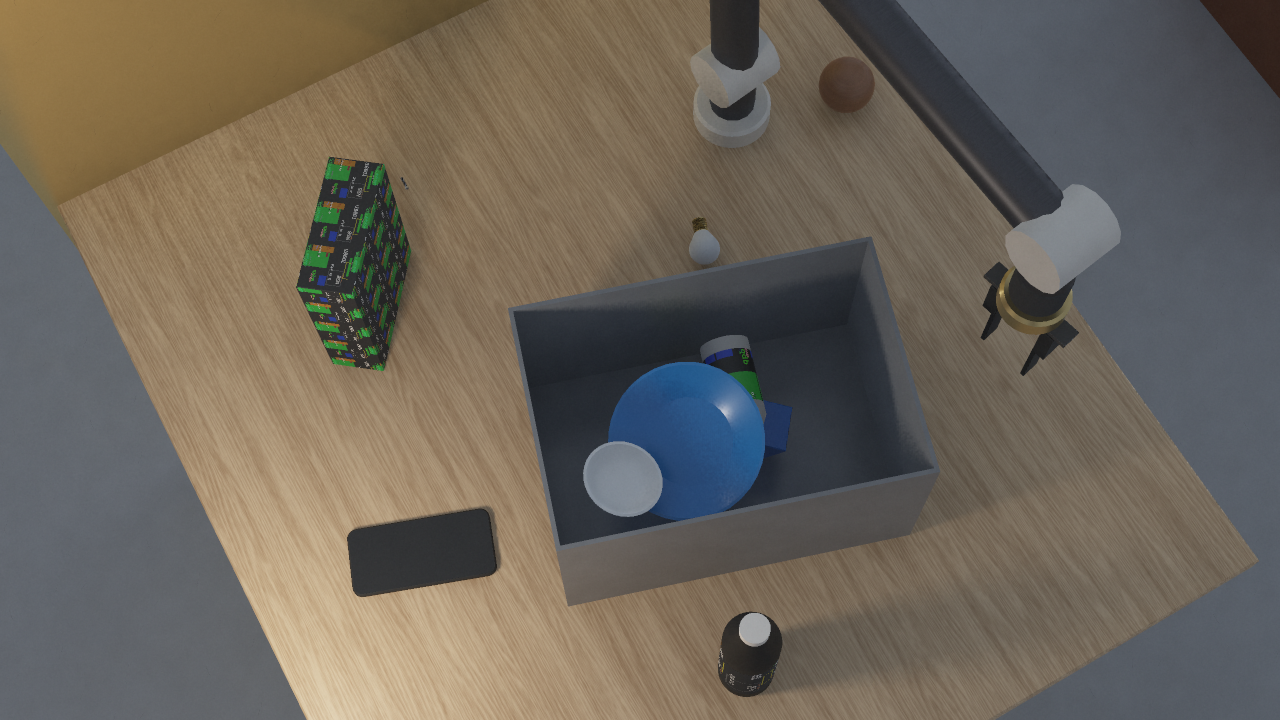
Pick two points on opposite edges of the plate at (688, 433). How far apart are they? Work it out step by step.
Actual size: about 16.0 cm
Endpoints: (651, 370), (731, 506)
Apparent size = sqrt((731 - 651)^2 + (506 - 370)^2) = 158 px
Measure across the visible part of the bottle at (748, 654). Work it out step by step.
Actual size: about 5.8 cm
Endpoints: (720, 647), (777, 661)
Apparent size = sqrt((777 - 720)^2 + (661 - 647)^2) = 59 px
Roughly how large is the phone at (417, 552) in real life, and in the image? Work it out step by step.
Actual size: about 15.5 cm
Endpoints: (350, 564), (492, 540)
Apparent size = sqrt((492 - 350)^2 + (564 - 540)^2) = 144 px
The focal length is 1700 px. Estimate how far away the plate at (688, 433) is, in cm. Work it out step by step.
Depth = focal length * actual size / apparent size = 1700 * 16.0 / 158 = 172.2 cm
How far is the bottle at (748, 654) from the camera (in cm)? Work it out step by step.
Depth = focal length * actual size / apparent size = 1700 * 5.8 / 59 = 167.1 cm
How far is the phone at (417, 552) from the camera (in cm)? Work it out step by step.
Depth = focal length * actual size / apparent size = 1700 * 15.5 / 144 = 183.0 cm
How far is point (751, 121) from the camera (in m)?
2.013
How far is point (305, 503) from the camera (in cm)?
188.0
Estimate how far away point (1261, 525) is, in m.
2.751
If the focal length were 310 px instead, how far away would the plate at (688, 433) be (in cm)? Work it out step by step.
Depth = focal length * actual size / apparent size = 310 * 16.0 / 158 = 31.4 cm
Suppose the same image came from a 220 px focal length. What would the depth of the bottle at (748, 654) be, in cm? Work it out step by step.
Depth = focal length * actual size / apparent size = 220 * 5.8 / 59 = 21.6 cm
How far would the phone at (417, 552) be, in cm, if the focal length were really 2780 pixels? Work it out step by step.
Depth = focal length * actual size / apparent size = 2780 * 15.5 / 144 = 299.2 cm
